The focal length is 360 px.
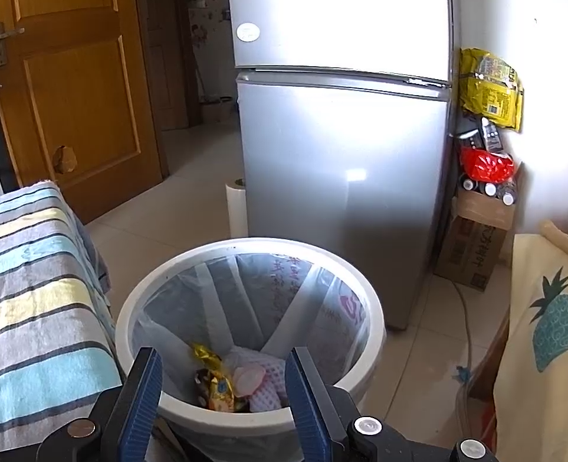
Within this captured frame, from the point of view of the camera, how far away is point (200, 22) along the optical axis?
301.4 centimetres

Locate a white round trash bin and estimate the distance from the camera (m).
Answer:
[252,420], 0.215 m

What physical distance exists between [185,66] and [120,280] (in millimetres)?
2384

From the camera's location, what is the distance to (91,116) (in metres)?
1.369

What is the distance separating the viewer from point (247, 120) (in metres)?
0.826

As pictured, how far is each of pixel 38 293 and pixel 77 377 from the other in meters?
0.121

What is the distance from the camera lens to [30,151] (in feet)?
3.759

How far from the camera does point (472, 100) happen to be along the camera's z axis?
90.0cm

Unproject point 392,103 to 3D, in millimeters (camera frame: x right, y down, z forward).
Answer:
(213, -244, 647)

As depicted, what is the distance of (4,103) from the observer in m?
0.989

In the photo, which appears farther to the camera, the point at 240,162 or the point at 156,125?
the point at 240,162

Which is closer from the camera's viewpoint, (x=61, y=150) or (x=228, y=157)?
(x=61, y=150)

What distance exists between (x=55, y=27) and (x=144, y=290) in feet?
4.539

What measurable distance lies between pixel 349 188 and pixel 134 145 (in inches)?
49.34

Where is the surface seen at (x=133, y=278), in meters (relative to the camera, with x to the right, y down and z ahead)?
(-0.492, 0.152, 1.115)

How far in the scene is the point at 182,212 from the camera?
5.034ft

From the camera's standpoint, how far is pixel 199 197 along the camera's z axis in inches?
65.93

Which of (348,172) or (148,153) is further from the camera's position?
(148,153)
